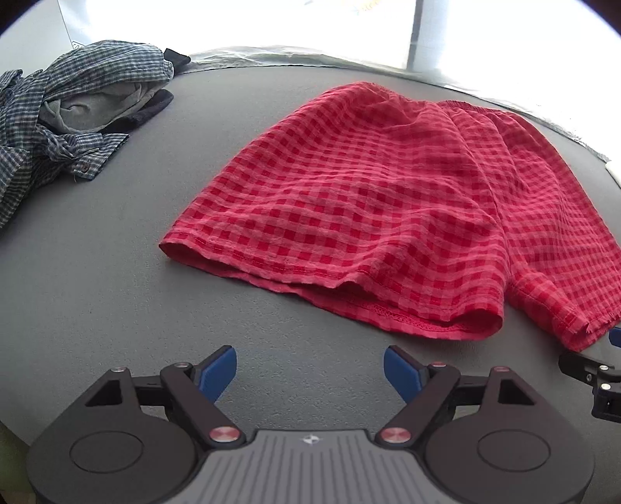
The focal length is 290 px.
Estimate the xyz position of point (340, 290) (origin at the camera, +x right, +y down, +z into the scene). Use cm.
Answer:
(2.1, 0.5, 19.6)

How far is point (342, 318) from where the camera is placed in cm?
19.0

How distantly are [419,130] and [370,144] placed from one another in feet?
0.208

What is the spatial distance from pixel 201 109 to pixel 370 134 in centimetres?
27.4

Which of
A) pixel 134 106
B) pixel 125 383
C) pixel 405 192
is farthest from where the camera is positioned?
pixel 134 106

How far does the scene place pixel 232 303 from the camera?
0.196m

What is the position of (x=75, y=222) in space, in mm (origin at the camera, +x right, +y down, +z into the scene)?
(-274, -71, 249)

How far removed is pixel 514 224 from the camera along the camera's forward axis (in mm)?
222

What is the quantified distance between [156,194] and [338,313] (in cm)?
22.6

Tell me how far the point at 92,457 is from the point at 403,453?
0.231ft

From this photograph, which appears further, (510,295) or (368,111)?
(368,111)

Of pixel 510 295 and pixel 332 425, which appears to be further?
pixel 510 295

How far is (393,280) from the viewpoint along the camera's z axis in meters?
0.194

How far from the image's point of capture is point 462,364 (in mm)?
171

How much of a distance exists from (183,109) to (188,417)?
491mm

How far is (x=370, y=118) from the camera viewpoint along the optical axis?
323mm

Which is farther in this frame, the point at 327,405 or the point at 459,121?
the point at 459,121

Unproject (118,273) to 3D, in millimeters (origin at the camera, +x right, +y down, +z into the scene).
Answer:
(-164, -8, 209)

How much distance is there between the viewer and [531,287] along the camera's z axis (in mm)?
177

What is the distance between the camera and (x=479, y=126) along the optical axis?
29.1 cm

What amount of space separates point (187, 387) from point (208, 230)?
0.519ft

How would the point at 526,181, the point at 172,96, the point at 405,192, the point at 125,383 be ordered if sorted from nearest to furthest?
1. the point at 125,383
2. the point at 405,192
3. the point at 526,181
4. the point at 172,96

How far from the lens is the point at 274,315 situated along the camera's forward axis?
19.1 centimetres
